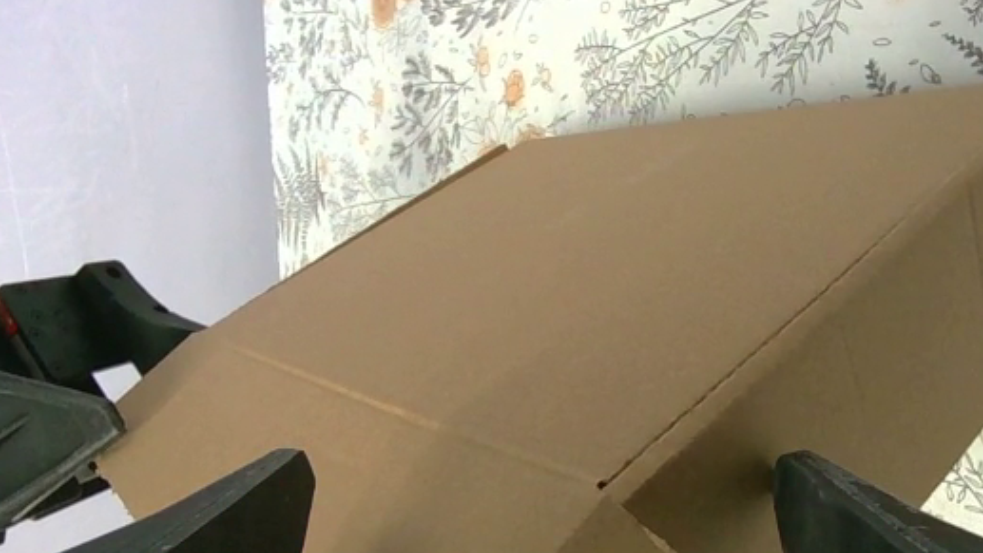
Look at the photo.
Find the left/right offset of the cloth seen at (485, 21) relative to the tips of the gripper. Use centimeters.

left: 3.5 cm

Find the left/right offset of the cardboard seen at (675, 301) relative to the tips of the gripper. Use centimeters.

right: 3.0 cm

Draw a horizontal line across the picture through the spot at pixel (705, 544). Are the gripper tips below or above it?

above

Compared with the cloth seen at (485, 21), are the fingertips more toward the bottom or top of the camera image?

bottom

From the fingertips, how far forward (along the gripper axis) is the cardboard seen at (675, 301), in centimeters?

roughly 4.7 cm

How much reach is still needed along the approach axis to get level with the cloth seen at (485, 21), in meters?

roughly 0.383 m

